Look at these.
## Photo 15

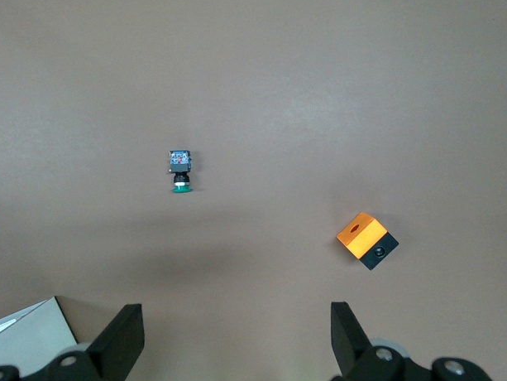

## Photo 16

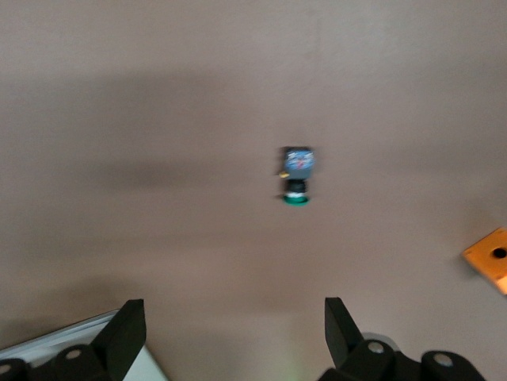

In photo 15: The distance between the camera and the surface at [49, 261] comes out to 65.4 cm.
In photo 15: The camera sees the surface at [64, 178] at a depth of 63.3 cm.
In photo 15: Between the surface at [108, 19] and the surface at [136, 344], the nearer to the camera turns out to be the surface at [136, 344].
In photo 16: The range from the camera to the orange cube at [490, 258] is 47.4 cm.
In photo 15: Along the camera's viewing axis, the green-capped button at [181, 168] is 60.1 cm out.
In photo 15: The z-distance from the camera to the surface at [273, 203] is 63.2 cm.
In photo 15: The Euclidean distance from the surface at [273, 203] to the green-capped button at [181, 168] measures 19.0 cm.
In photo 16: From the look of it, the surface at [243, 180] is 44.2 cm from the camera.
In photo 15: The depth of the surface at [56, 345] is 61.0 cm.
